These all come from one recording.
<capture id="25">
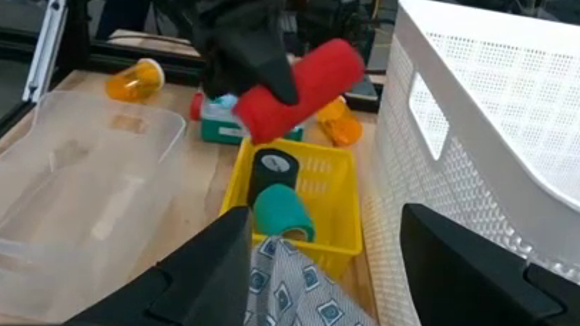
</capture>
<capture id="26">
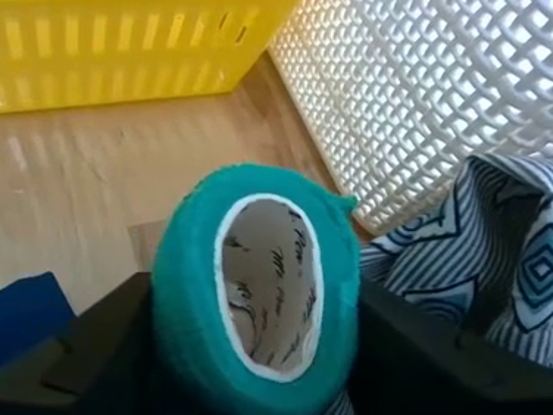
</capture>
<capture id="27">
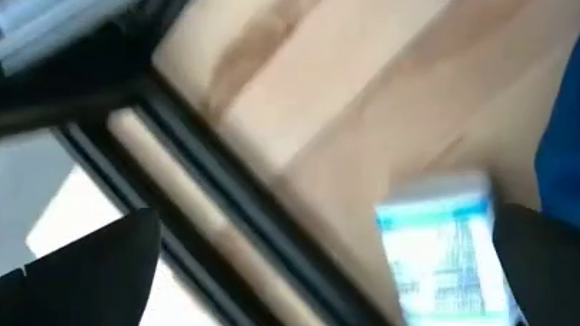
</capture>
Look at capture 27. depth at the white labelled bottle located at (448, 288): 20.4 cm.
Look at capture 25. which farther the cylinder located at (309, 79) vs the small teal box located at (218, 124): The small teal box.
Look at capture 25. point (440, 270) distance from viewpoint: 8.6 cm.
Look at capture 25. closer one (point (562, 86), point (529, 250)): Point (529, 250).
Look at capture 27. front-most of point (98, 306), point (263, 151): Point (98, 306).
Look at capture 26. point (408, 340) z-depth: 7.6 cm.
